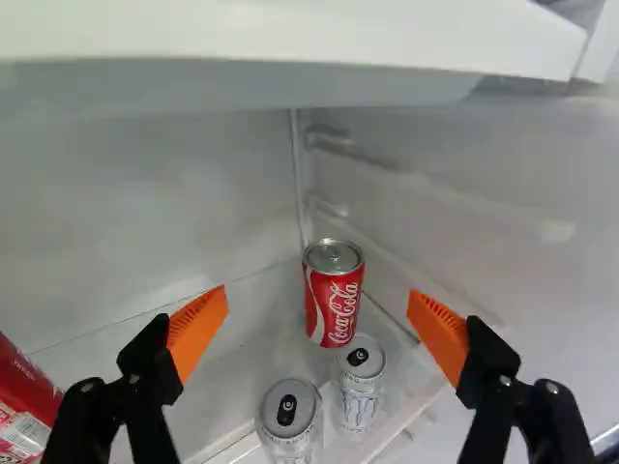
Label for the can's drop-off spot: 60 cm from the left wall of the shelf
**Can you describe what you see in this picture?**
The open gripper with orange fingertips is reaching into a white, fridge-like compartment that holds a red Coca-Cola can, two silver-white cans, and part of another red item at the left edge.

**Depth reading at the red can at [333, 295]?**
The depth of the red can at [333, 295] is 0.197 m.

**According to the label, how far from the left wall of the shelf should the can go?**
The can should go 60 cm from the left wall of the shelf.

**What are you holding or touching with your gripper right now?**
Nothing, the gripper is open.

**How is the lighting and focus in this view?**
Fairly bright, slightly soft focus.

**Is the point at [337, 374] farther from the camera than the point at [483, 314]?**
Yes

